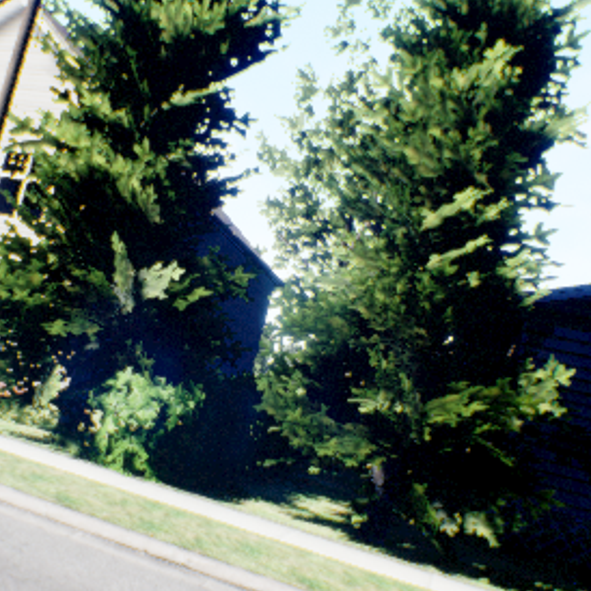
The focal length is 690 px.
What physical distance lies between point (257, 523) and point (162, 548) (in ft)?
9.18

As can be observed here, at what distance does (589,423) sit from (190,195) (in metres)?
8.53

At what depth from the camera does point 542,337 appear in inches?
550

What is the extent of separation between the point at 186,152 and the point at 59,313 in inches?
139

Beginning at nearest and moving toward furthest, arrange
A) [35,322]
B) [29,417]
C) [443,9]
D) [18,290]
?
[18,290] → [35,322] → [443,9] → [29,417]

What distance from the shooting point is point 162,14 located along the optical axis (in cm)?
1138

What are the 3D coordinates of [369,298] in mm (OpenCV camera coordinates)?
(975, 67, 9702)

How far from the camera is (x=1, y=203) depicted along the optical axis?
2426 cm

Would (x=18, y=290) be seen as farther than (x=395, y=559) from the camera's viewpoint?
Yes

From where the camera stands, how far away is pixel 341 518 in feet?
38.6

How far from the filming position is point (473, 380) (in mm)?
11281

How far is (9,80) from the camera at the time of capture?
1061cm

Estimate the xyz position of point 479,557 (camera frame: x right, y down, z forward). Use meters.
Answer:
(2.97, 4.34, 11.53)

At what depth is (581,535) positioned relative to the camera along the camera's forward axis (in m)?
13.1

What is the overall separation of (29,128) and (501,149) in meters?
7.79

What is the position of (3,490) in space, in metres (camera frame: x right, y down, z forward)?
(-2.95, 1.97, 6.57)

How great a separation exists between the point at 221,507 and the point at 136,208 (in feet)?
16.5

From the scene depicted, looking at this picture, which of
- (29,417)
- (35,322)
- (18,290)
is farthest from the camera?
(29,417)

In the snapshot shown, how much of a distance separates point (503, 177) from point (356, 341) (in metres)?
3.15

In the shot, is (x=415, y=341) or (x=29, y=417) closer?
(x=415, y=341)

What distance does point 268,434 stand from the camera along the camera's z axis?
15.7m

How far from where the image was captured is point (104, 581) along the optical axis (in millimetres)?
4965

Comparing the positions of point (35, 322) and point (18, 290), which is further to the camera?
point (35, 322)
